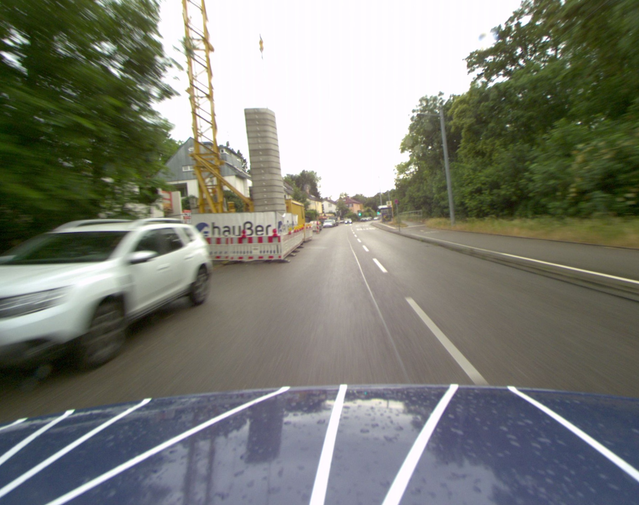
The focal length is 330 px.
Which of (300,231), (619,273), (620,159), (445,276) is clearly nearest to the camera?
(619,273)

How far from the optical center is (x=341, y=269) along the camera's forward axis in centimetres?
1053

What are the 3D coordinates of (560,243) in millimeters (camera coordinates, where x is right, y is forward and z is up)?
(8319, 10674, 304)

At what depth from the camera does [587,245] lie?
9604 mm

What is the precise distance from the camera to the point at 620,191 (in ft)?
32.8

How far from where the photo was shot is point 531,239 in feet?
40.6

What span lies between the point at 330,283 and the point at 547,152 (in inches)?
598

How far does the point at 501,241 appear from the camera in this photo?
524 inches

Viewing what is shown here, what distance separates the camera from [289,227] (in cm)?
1534

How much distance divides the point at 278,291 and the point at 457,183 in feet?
73.8

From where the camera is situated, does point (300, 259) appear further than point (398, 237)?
No

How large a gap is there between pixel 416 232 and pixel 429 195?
11.5m

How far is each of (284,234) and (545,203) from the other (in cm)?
1383

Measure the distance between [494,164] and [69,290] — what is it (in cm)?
2420

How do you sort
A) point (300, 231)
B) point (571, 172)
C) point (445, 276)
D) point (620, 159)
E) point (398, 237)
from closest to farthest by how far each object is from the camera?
point (445, 276) < point (620, 159) < point (571, 172) < point (300, 231) < point (398, 237)

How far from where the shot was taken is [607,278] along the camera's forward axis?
6184mm

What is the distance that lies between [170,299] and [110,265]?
1.31 m

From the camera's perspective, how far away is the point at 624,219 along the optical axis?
33.9 feet

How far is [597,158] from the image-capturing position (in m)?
10.6

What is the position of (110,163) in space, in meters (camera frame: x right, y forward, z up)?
(-5.31, 8.66, 2.31)

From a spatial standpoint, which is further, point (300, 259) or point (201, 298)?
point (300, 259)

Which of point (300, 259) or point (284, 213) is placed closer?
point (300, 259)

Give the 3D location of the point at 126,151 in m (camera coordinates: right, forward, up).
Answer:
(-4.76, 8.35, 2.53)
